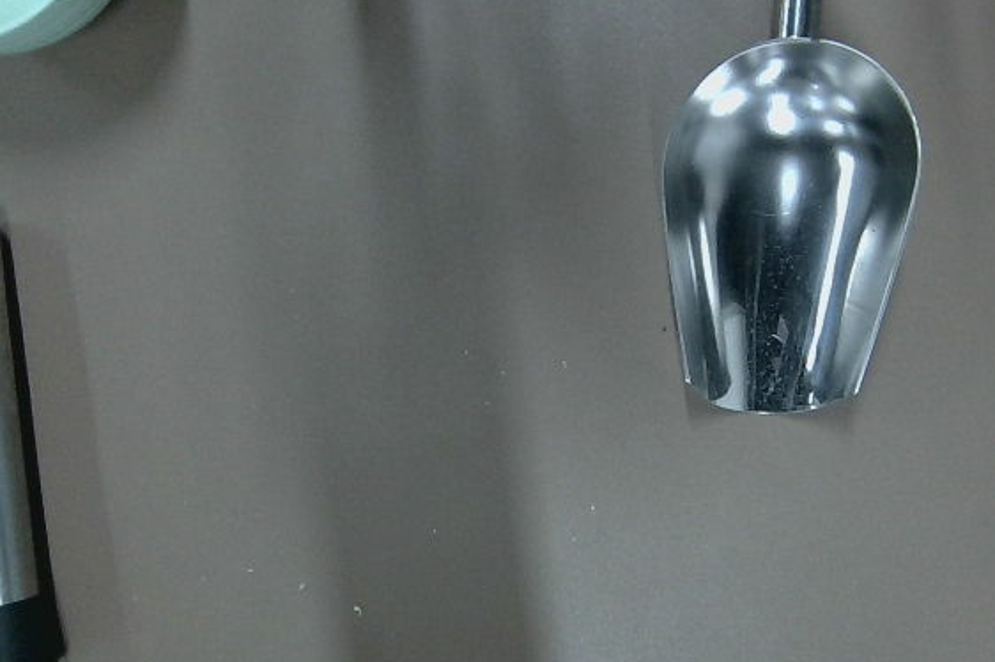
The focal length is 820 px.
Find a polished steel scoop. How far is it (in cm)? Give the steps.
Position in the image: (794, 248)
Edges: (663, 167), (917, 167)
Size in the image = 917 - 663 = 254 px
Real size: about 9.5 cm
Depth = focal length * real size / size in the image = 820 * 9.5 / 254 = 30.7 cm
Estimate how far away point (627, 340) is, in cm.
35.2
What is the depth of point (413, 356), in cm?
35.8
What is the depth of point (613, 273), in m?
0.352
